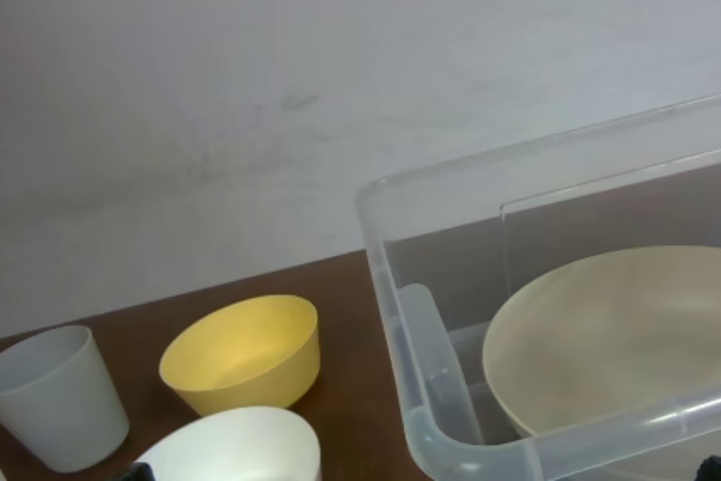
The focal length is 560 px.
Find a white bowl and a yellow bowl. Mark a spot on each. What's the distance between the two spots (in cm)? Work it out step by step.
White bowl: pixel (236, 466), depth ≈ 33.9 cm
Yellow bowl: pixel (244, 359), depth ≈ 44.6 cm
Difference in the image plane ≈ 6.2 cm
Depth difference = 44.6 - 33.9 = 10.7 cm
Total distance = √(difference in the image plane² + depth difference²) = √(6.2² + 10.7²) = 12.4 cm
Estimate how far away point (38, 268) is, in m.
0.612
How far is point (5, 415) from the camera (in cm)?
35.6
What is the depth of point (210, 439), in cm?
33.2
